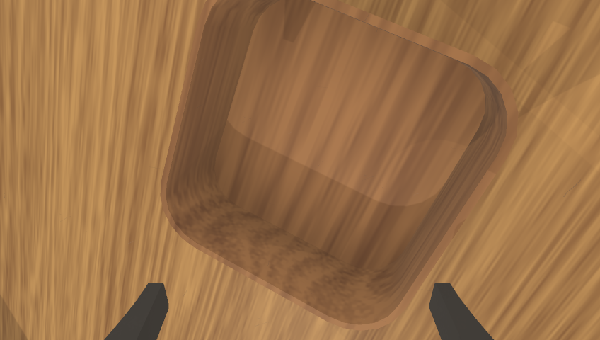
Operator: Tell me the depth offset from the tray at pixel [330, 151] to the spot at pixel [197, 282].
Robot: 5.9 centimeters
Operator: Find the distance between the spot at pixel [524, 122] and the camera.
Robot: 14.9 centimeters
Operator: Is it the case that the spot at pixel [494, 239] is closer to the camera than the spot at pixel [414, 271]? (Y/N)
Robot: N
